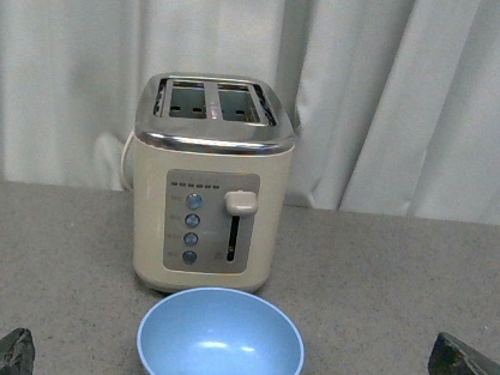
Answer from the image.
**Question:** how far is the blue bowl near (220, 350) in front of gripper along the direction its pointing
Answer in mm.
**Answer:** 266 millimetres or so.

